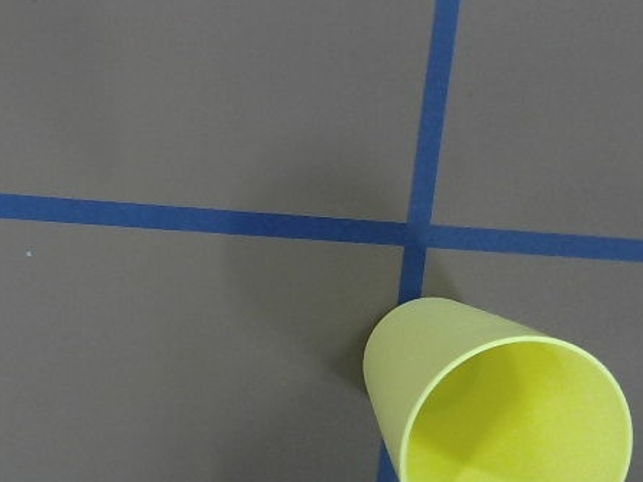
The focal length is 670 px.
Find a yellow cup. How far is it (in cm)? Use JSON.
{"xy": [507, 428], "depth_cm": 26.5}
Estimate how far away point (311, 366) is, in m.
0.286
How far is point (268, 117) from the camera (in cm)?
27.0
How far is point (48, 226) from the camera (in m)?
0.268
